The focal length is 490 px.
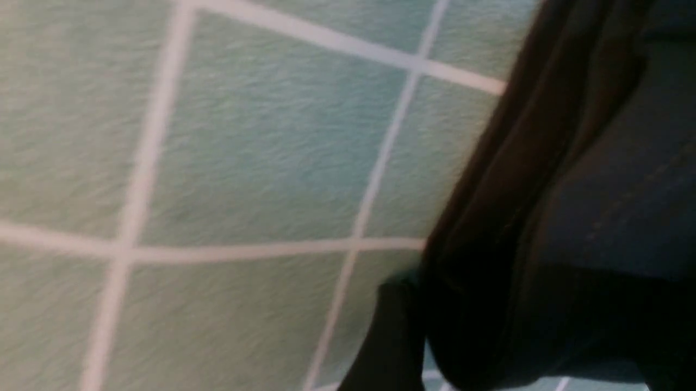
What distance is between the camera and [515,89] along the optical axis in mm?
104

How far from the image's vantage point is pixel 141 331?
0.314ft

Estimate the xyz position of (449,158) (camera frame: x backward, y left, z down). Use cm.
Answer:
(-10.6, -2.2, -0.9)

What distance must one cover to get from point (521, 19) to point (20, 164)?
9.2cm

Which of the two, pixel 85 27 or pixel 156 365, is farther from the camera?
pixel 156 365

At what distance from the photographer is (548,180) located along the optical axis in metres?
0.11

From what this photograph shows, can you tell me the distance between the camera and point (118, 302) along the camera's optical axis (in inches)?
3.60

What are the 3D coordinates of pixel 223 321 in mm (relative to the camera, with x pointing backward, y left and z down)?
(-102, 26, 25)

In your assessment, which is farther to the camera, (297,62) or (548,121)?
(548,121)

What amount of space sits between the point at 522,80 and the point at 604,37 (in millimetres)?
18

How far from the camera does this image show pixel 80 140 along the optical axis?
77 millimetres

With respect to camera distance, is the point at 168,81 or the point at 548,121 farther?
the point at 548,121

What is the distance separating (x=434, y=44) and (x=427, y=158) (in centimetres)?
2.3

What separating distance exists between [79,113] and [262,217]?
35mm

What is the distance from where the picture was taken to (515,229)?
4.44 inches

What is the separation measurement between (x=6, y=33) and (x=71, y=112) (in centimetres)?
1.3

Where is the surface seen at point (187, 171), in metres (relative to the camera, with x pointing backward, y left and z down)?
(-0.085, 0.028, -0.005)

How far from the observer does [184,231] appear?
9.0cm

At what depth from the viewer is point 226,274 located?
3.81 inches

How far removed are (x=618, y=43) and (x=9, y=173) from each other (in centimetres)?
11.3

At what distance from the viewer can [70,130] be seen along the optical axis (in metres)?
0.08
